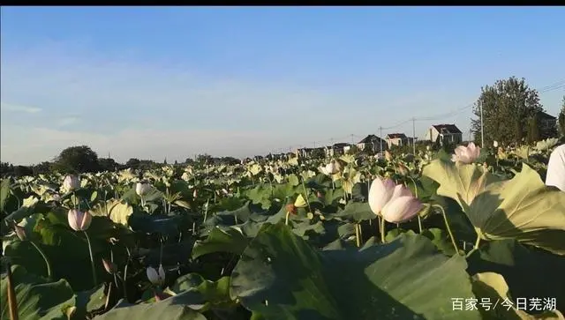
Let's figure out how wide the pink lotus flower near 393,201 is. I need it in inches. 7.2 in.
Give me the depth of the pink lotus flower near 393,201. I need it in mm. 3181 mm.
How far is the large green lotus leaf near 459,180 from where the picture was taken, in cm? 318.1 cm.
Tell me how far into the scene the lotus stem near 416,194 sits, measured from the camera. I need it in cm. 353.2 cm.
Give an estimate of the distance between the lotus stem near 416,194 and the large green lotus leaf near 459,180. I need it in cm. 37.1 cm.
